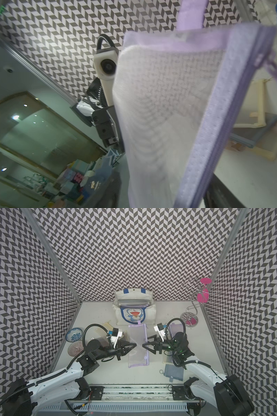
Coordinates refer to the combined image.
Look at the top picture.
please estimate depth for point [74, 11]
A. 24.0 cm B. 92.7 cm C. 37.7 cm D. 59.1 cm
D.
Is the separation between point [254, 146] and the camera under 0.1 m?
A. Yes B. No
B.
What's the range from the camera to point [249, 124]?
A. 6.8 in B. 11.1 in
B.
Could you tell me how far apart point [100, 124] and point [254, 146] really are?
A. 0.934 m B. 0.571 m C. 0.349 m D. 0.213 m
C.
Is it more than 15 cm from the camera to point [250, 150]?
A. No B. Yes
B.
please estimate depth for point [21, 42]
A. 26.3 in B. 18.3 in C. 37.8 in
A.
